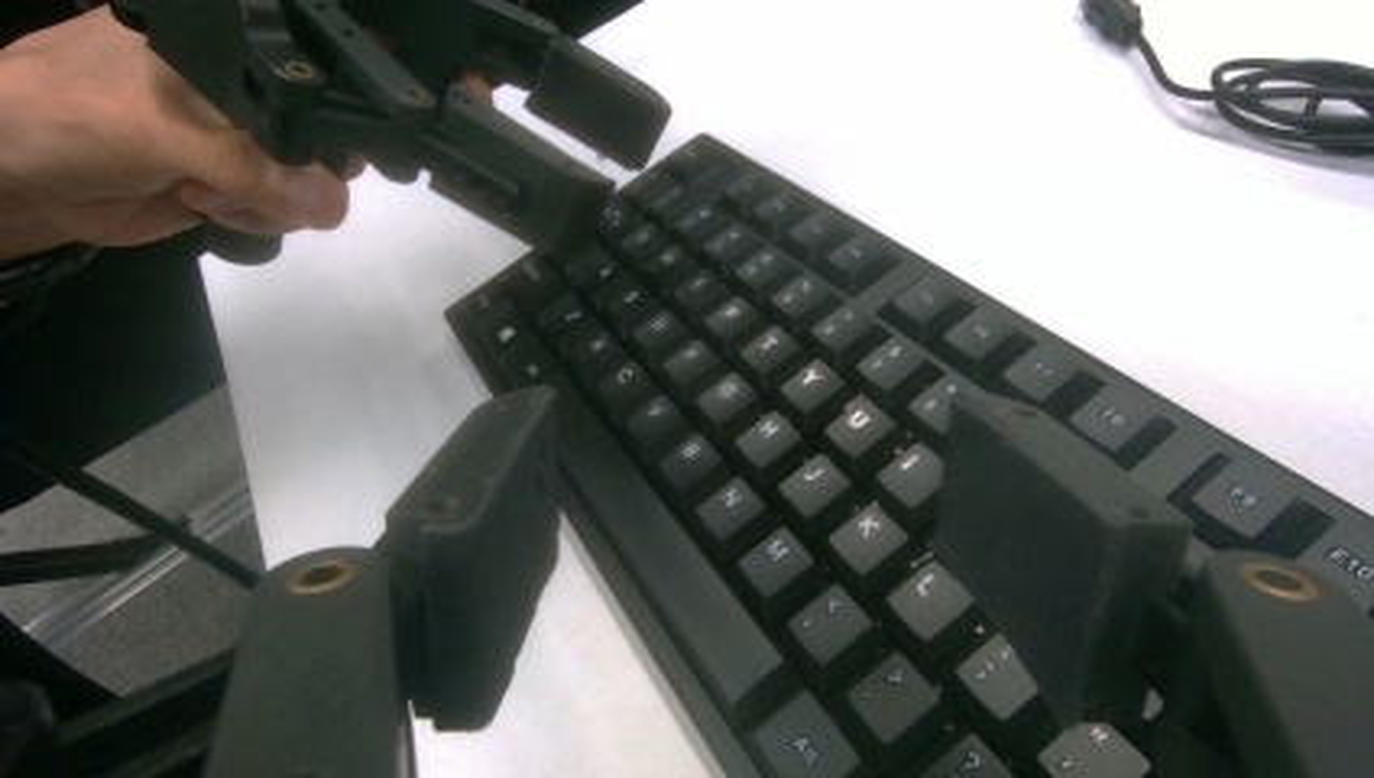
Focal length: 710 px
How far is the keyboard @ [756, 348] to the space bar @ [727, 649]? I'd say 85 mm.
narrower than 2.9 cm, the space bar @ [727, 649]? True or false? true
